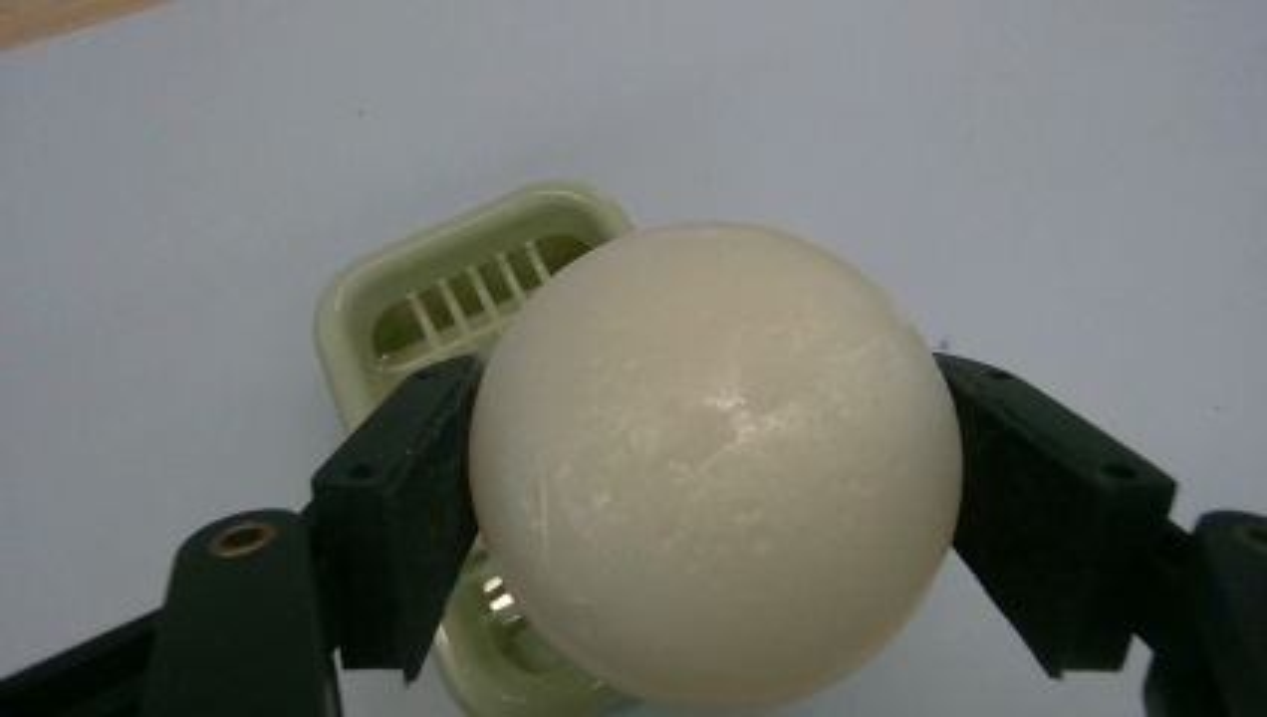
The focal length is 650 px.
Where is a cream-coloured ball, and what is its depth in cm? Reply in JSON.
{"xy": [715, 428], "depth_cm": 7.3}
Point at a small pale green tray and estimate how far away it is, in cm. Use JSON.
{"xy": [419, 306], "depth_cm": 17.7}
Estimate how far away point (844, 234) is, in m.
0.208
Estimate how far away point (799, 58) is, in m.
0.240
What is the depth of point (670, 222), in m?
0.210
